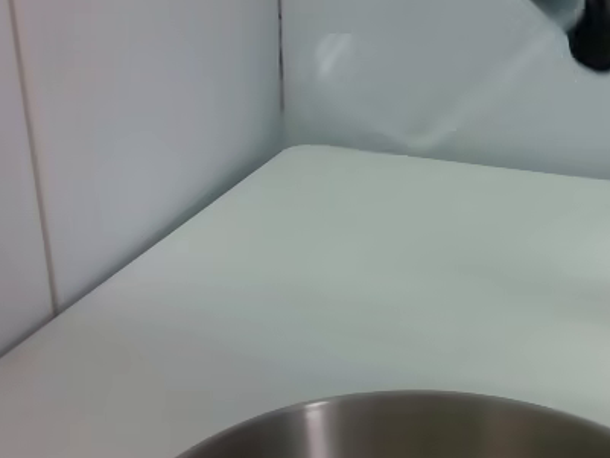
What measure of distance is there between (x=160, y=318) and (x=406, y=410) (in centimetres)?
28.9

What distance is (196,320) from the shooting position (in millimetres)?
597

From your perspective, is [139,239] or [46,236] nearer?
[46,236]

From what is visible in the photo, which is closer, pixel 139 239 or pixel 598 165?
pixel 139 239

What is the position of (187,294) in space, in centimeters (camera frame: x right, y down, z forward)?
(-7.9, 4.4, 63.1)

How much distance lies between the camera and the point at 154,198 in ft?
2.33

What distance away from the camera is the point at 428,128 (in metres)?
0.88

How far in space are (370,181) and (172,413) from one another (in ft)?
1.22

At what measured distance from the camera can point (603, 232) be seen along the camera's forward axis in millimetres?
710

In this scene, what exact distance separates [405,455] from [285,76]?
2.048 ft

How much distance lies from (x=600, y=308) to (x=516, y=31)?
31.1 centimetres

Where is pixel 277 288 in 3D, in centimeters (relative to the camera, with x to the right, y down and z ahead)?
(-1.9, 4.1, 63.5)

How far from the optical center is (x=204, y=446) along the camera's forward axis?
1.053 feet

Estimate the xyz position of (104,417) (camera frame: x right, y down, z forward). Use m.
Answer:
(-0.107, 0.101, 0.502)

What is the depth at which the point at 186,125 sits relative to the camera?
0.74 m

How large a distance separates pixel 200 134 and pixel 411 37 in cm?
22.5

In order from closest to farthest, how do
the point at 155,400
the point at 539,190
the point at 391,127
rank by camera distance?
the point at 155,400
the point at 539,190
the point at 391,127

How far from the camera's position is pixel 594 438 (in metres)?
0.32

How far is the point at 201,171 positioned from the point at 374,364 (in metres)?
0.30

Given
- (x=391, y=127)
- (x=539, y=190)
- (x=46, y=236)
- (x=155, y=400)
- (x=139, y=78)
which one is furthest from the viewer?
(x=391, y=127)

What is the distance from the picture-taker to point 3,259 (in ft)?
1.82

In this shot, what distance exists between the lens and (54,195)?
590mm

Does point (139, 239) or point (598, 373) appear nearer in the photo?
point (598, 373)
